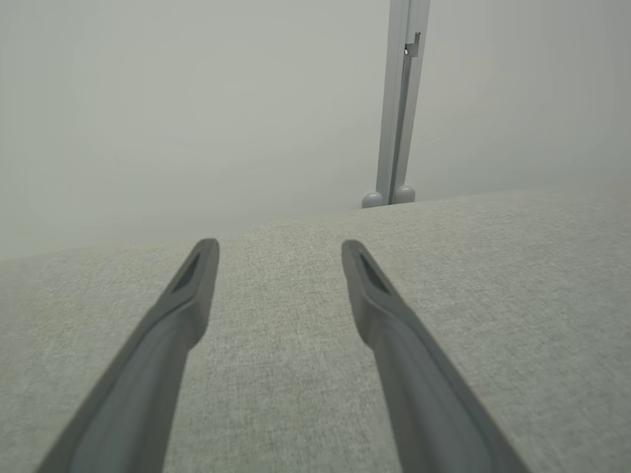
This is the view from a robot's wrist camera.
**Question:** For this image, determine the depth of the surface at (329, 433). Reply in plain English.
**Answer:** About 0.13 metres.

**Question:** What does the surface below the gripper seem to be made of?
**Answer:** It seems to be made of woven fabric.

**Question:** How far from the camera would you say the upright post at (398, 104) is? Reply in plain English.
**Answer:** Looks like 0.55 metres.

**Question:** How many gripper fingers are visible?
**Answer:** Two gripper fingers are visible.

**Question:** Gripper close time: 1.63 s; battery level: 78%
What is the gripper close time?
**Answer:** The gripper close time is 1.63 s.

**Question:** Find the real distance, not the image one, between the surface at (457, 121) and the upright post at (398, 104). Reply in plain English.
**Answer:** Somewhere around 0.12 metres.

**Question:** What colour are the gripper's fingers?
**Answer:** Dark grey

